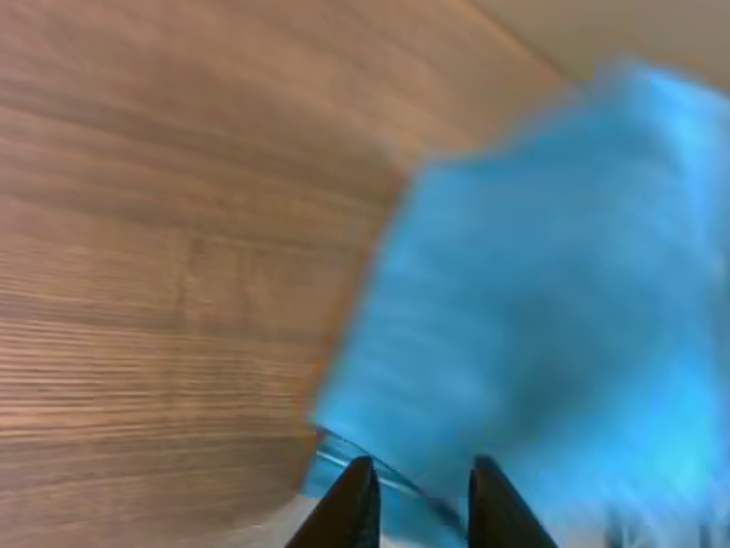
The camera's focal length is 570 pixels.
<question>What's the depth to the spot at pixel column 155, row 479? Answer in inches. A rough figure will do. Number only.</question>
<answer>11</answer>
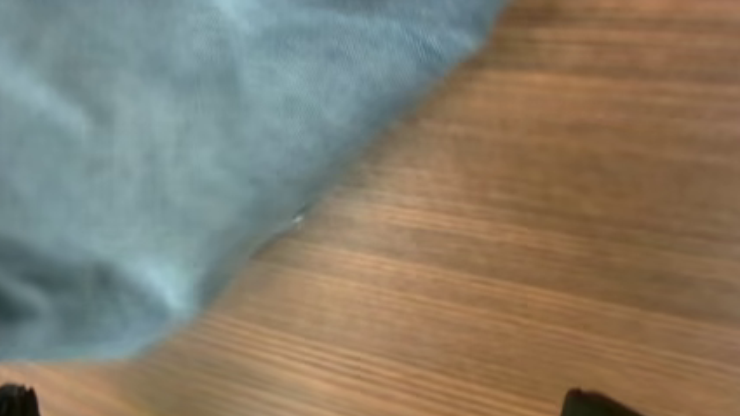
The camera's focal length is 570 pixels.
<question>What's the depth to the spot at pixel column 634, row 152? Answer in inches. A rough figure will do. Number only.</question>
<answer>6</answer>
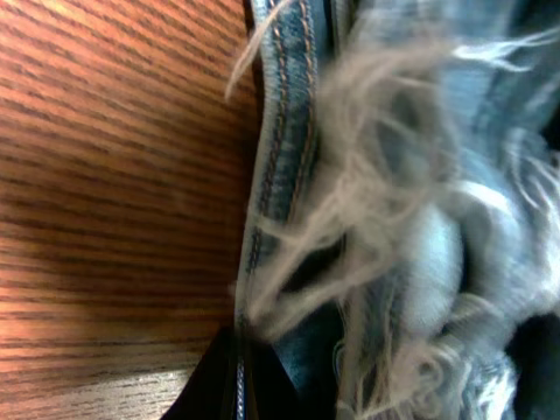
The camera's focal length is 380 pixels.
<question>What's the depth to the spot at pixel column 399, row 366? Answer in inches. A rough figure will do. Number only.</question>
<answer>5</answer>
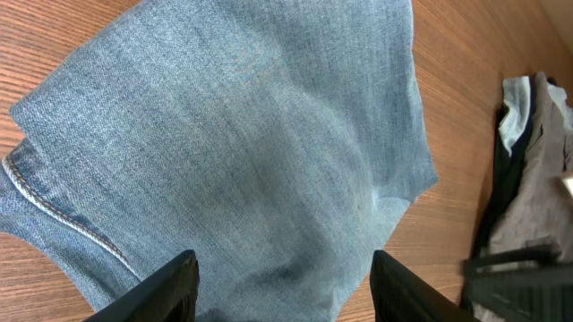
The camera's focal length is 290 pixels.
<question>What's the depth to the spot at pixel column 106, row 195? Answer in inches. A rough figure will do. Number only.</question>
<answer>6</answer>
